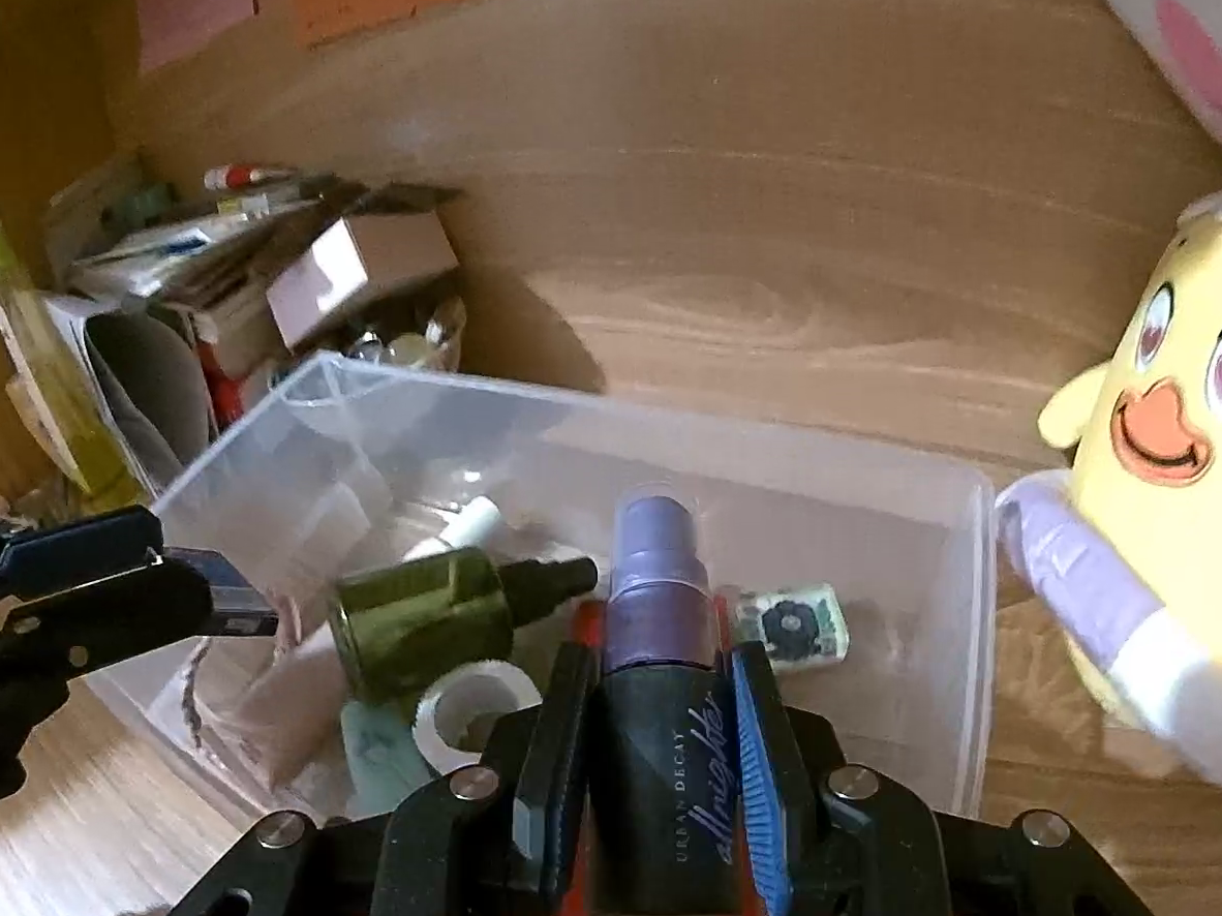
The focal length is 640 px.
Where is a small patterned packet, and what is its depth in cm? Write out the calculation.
Position in the image: (796, 627)
Edge pixels: (785, 592), (795, 671)
Size in the image = sqrt((795 - 785)^2 + (671 - 592)^2) = 80 px
True size ≈ 2.7 cm
Distance = focal length * true size / size in the image = 640 * 2.7 / 80 = 21.6 cm
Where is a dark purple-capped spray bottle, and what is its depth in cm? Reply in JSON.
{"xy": [662, 751], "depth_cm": 9.6}
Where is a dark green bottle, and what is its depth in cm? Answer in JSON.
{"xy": [419, 627], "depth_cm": 18.0}
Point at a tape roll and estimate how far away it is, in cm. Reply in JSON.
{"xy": [470, 709], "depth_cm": 18.0}
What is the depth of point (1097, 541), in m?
0.142
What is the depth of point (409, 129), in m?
0.266
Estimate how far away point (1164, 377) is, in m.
0.136
